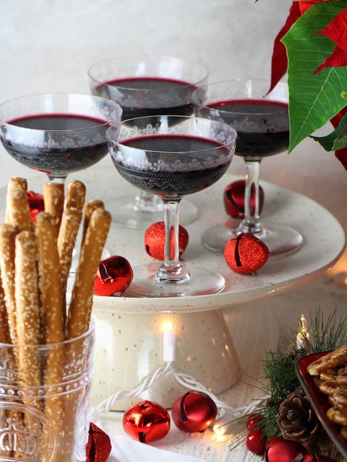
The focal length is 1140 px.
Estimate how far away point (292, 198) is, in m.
1.03
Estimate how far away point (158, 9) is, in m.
1.10
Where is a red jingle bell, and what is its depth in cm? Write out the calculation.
Location: (146, 422)
Opposite edges: (123, 421), (169, 422)
Span in the image = sqrt((169 - 123)**2 + (422 - 421)**2) = 46 px
Physical span ~ 3.4 cm
Distance = focal length * physical span / span in the image = 1140 * 3.4 / 46 = 84.3 cm
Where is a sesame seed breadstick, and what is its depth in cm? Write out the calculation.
Location: (83, 301)
Opposite edges: (64, 452), (97, 208)
Span in the image = sqrt((97 - 64)**2 + (452 - 208)**2) = 246 px
Physical span ~ 14.9 cm
Distance = focal length * physical span / span in the image = 1140 * 14.9 / 246 = 69.0 cm
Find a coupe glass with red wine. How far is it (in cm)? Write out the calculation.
Location: (172, 178)
Opposite edges: (171, 115), (174, 295)
Span in the image = sqrt((174 - 171)**2 + (295 - 115)**2) = 180 px
Physical span ~ 13.2 cm
Distance = focal length * physical span / span in the image = 1140 * 13.2 / 180 = 83.6 cm
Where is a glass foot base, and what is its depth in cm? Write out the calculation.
Location: (173, 289)
Opposite edges: (130, 284), (224, 282)
Span in the image = sqrt((224 - 130)**2 + (284 - 282)**2) = 94 px
Physical span ~ 7.1 cm
Distance = focal length * physical span / span in the image = 1140 * 7.1 / 94 = 86.1 cm
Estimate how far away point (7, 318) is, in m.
0.70
